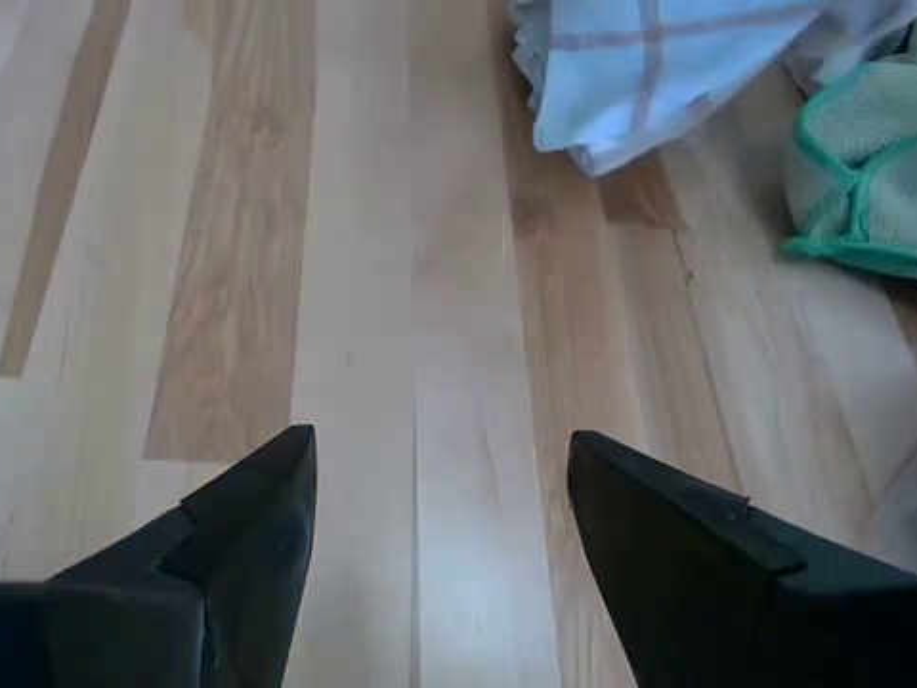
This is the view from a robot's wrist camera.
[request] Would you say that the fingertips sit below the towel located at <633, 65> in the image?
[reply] Yes.
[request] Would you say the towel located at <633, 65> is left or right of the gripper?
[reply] Right.
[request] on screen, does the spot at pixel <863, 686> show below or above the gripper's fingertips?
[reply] Below.
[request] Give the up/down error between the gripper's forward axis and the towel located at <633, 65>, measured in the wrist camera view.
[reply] Up: 7.4 centimeters.
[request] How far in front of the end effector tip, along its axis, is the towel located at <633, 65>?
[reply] 17.6 centimeters.
